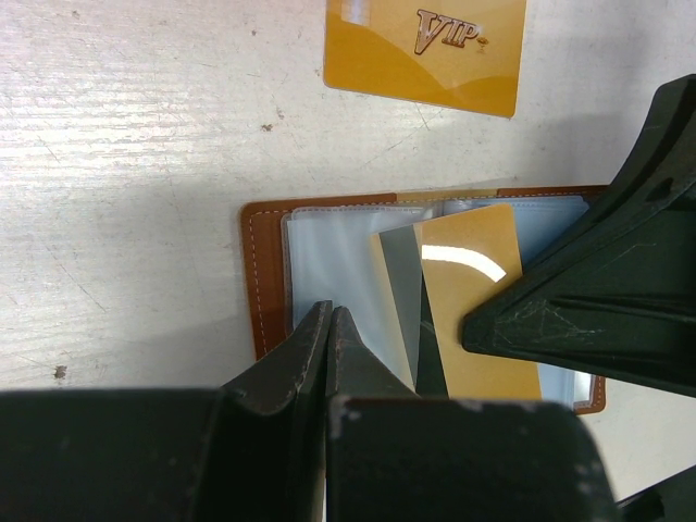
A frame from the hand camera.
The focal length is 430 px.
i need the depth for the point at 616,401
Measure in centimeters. Roughly 24.0 centimeters
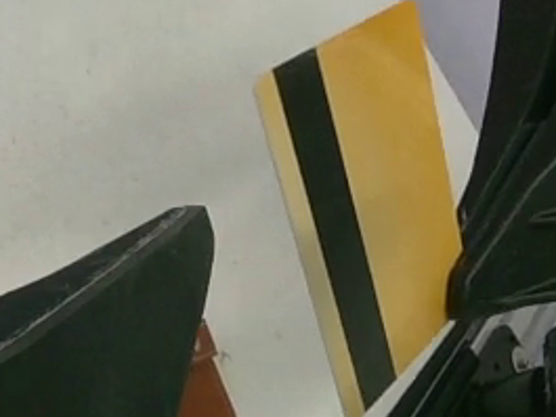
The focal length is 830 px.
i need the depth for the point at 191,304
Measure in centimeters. Roughly 14.7 centimeters
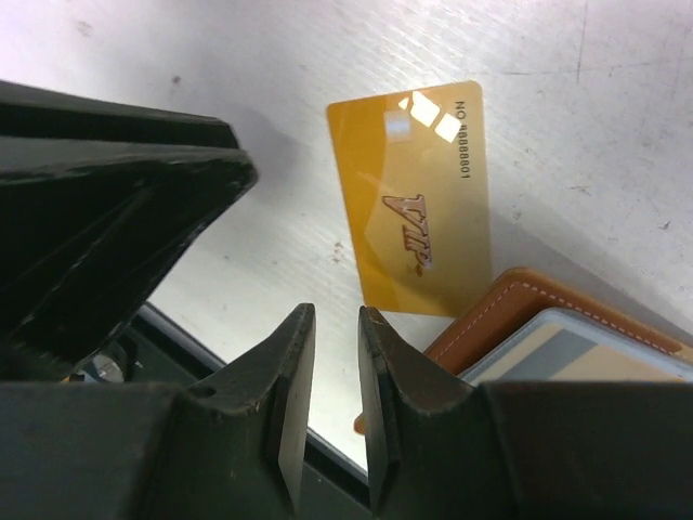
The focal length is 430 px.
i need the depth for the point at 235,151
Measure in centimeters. Roughly 13.2 centimeters
